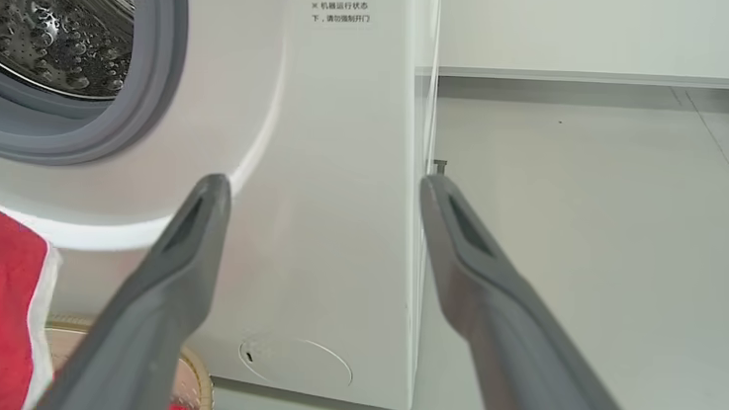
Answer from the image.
How far away from the viewer does the surface at x=59, y=330 sit?
=> Somewhere near 42.8 centimetres.
From the camera, how far is the surface at x=251, y=22?
=> It's roughly 24.4 centimetres from the lens.
I need to know which of the surface at x=355, y=16 and the surface at x=147, y=190 is farther from the camera.
=> My answer is the surface at x=147, y=190.
